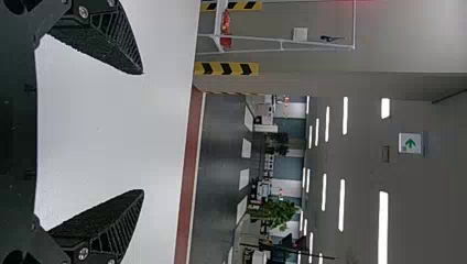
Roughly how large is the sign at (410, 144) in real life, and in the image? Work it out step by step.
True size ≈ 23.1 cm
Endpoints: (410, 133), (410, 153)
Apparent size = 153 - 133 = 20 px
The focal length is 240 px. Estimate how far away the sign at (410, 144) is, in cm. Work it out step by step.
Distance from the camera = focal length × true size / apparent size = 240 × 23.1 / 20 = 277.2 cm
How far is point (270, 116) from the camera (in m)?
9.393
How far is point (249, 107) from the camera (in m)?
7.713
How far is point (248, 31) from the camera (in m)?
2.297
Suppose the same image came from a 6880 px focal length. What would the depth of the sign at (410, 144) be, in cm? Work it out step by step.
Distance from the camera = focal length × true size / apparent size = 6880 × 23.1 / 20 = 7946.4 cm
